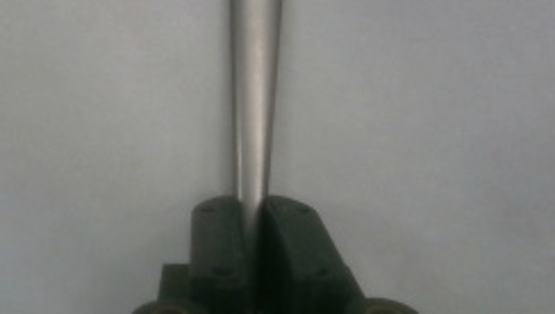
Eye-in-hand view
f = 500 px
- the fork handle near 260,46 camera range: 3.6 in.
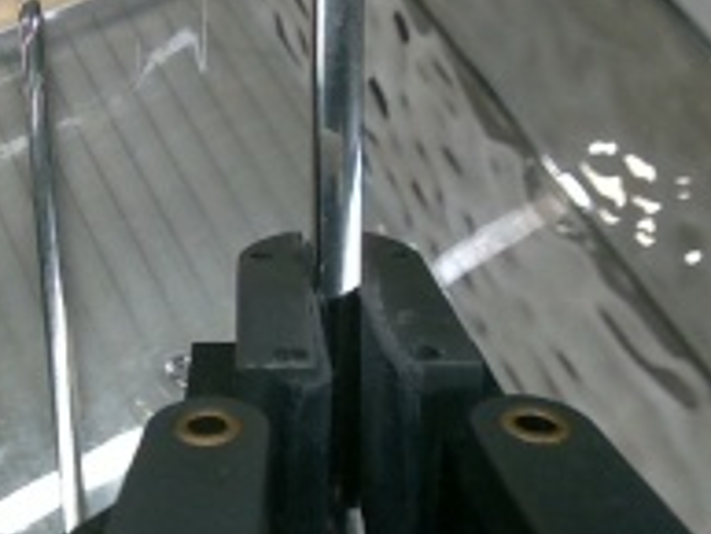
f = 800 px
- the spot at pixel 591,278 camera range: 6.5 in.
